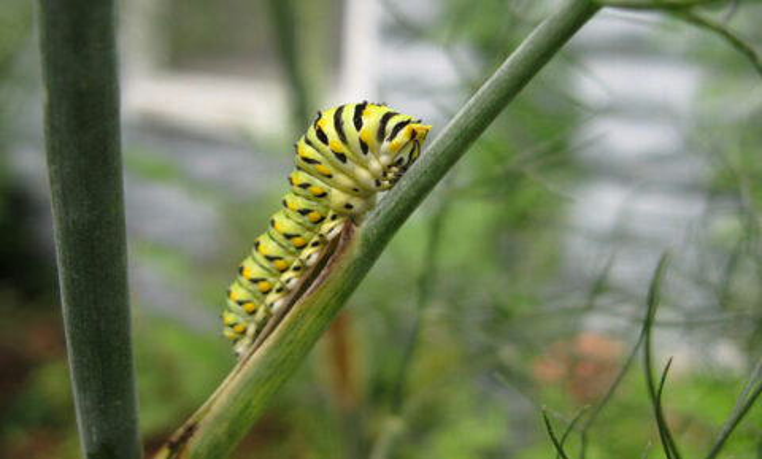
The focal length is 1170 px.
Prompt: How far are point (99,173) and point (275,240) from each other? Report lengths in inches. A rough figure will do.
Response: about 2 in

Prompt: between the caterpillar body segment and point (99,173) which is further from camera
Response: the caterpillar body segment

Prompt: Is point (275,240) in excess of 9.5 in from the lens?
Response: nope

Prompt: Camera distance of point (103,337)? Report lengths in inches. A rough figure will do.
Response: about 4 in

